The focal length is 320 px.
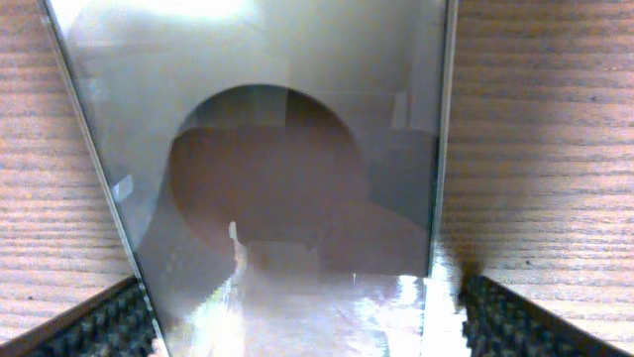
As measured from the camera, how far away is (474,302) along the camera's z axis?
94 mm

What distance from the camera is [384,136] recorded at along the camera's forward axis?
0.077m

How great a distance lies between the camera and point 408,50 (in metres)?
0.070

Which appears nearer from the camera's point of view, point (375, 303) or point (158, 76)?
point (158, 76)

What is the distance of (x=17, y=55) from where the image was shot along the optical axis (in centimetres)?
7.2

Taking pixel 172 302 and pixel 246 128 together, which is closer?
pixel 246 128

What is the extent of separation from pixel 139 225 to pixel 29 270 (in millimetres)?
40

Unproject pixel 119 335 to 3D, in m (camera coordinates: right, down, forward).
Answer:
(-0.050, 0.039, 0.079)

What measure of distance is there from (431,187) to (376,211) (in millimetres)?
15

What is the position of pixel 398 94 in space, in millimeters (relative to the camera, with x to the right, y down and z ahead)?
(18, -19, 73)

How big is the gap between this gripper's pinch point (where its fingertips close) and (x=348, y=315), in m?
0.013

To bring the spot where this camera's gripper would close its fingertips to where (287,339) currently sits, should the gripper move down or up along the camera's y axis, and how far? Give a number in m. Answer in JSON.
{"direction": "down", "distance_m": 0.018}

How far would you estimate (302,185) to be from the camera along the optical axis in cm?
8.3

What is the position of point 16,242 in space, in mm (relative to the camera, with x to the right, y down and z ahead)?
(-87, 18, 91)

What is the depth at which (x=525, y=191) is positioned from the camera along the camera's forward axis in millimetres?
82

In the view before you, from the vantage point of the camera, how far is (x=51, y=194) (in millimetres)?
85

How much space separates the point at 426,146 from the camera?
0.078m

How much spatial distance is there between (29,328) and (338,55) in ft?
0.421

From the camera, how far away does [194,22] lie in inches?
2.69

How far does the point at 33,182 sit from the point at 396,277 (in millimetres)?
102

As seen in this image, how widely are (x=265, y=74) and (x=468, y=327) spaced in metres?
0.094

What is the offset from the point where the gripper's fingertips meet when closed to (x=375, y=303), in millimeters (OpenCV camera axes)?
(18, 4, 2)

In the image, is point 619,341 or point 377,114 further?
point 619,341

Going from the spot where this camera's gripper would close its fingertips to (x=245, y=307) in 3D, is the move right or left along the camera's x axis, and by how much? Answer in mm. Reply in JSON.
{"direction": "left", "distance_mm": 22}

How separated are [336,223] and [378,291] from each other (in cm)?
2.6
